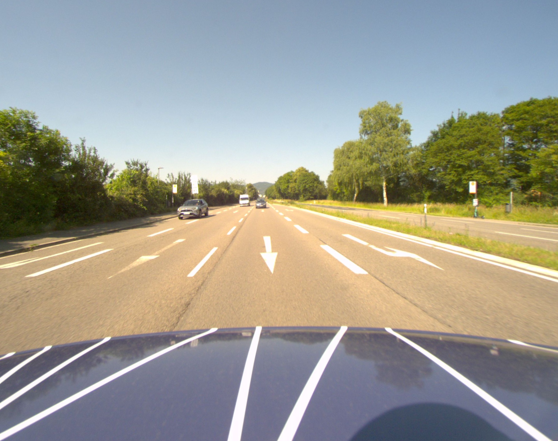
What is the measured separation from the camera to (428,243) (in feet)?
29.9

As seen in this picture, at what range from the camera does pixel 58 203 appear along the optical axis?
13695 millimetres

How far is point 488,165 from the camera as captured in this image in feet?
105

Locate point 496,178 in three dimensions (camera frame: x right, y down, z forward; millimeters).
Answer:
(26848, -5436, 33432)

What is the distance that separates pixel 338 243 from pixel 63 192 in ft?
51.0

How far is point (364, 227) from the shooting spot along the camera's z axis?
1351cm

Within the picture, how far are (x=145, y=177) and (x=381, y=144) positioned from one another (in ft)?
114

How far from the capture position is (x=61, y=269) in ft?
20.9

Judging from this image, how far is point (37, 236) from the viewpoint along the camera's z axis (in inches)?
436

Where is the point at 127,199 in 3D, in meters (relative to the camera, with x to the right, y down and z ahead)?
(-12.33, -1.69, 19.39)

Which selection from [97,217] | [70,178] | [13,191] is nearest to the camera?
[13,191]

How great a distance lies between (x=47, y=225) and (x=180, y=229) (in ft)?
21.7

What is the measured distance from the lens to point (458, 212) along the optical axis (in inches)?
1054

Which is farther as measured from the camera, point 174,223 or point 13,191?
point 174,223

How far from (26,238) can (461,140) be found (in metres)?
43.4

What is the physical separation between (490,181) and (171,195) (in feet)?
132

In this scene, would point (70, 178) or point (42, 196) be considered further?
point (70, 178)

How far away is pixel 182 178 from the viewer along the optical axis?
1439 inches

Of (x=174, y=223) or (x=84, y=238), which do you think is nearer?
(x=84, y=238)

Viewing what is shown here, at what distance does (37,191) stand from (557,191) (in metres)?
41.7

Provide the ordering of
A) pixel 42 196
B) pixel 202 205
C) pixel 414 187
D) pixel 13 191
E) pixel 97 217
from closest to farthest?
pixel 13 191
pixel 42 196
pixel 97 217
pixel 202 205
pixel 414 187

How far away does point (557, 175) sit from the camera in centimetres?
2632

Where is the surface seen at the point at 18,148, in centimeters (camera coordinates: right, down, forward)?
(-1112, -306, 964)
